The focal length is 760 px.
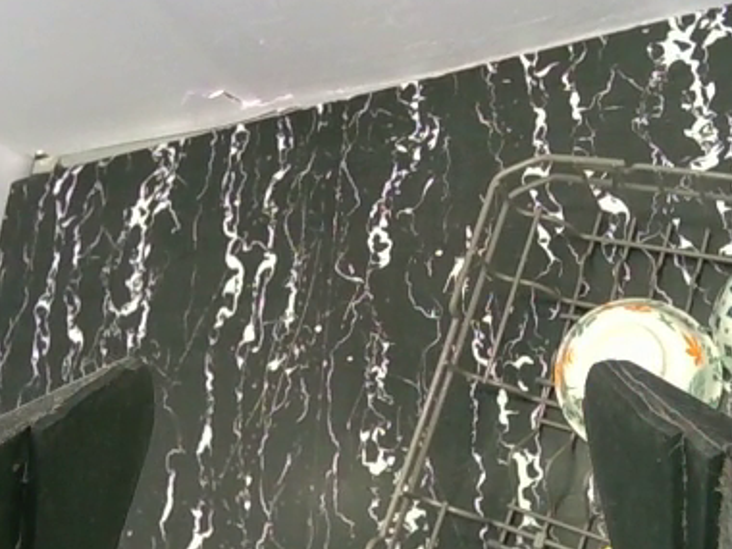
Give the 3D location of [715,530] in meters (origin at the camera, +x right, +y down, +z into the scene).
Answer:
(0.043, 0.031, 0.089)

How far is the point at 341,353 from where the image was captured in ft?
2.31

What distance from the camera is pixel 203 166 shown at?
87.8cm

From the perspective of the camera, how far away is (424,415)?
0.63 metres

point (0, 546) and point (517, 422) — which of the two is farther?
point (517, 422)

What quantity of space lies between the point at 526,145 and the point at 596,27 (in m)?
0.13

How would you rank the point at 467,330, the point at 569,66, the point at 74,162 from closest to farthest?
the point at 467,330, the point at 569,66, the point at 74,162

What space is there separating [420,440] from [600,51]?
38.6 centimetres

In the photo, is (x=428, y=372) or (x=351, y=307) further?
(x=351, y=307)

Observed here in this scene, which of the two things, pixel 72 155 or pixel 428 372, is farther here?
pixel 72 155

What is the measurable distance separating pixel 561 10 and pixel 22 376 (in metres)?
0.71

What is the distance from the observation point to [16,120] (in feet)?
3.17

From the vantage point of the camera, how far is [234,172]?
852mm

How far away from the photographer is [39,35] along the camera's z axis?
31.74 inches

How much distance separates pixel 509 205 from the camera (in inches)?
26.27

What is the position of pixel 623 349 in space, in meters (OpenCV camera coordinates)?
(0.181, 0.053, 0.521)

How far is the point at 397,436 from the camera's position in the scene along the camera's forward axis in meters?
0.65

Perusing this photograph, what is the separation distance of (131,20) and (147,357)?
0.34 metres

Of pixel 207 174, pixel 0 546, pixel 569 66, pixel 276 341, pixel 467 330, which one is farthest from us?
pixel 207 174

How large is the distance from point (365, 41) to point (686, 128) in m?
0.32

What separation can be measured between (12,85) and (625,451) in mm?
931

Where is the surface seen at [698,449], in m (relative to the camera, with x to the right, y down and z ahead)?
(0.043, 0.023, 0.094)

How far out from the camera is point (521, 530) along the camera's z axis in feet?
1.87
